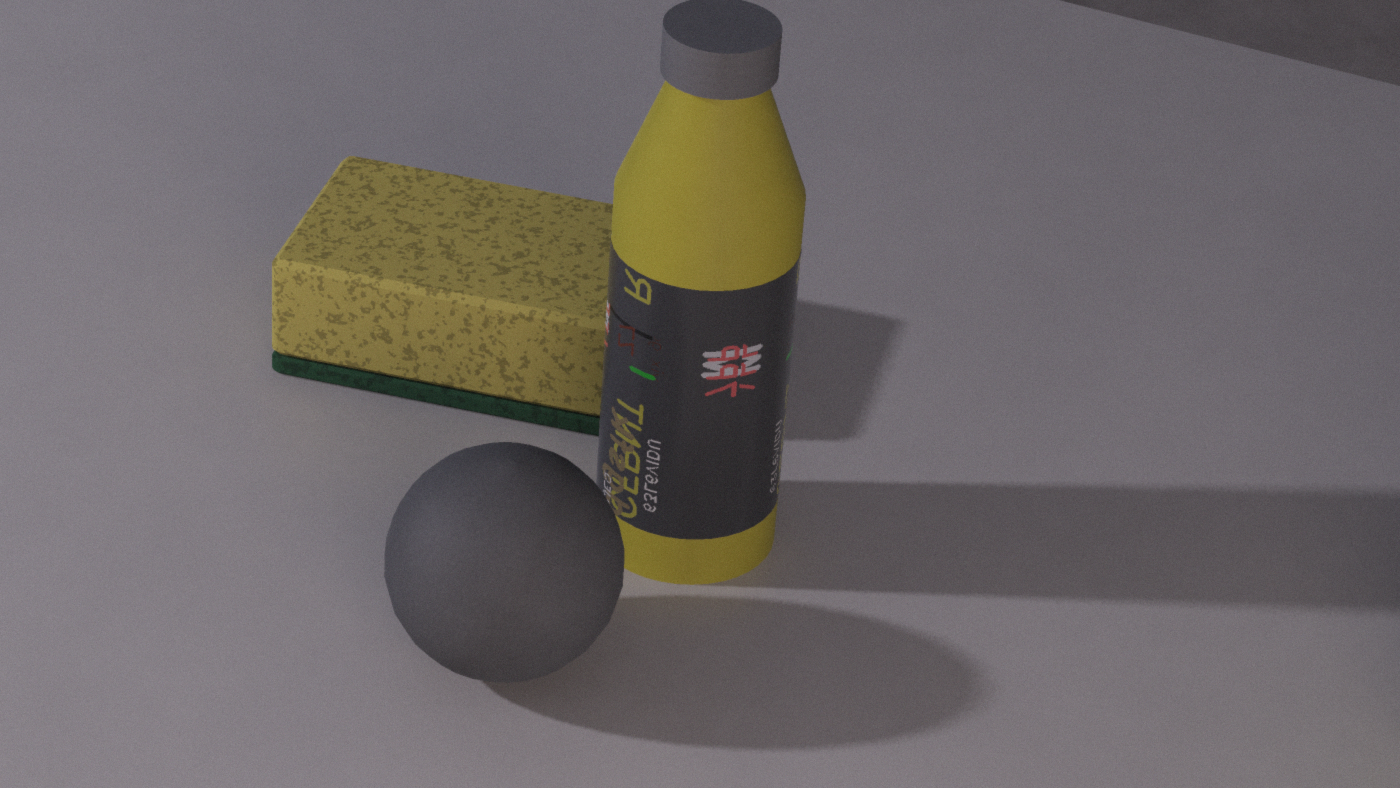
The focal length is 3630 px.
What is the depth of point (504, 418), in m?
1.03
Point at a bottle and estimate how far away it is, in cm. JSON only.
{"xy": [702, 304], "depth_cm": 92.3}
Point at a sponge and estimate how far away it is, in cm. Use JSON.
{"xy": [448, 293], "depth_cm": 101.5}
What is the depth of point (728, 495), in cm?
95.8
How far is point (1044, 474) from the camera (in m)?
1.03
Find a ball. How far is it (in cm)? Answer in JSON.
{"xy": [504, 562], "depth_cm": 89.3}
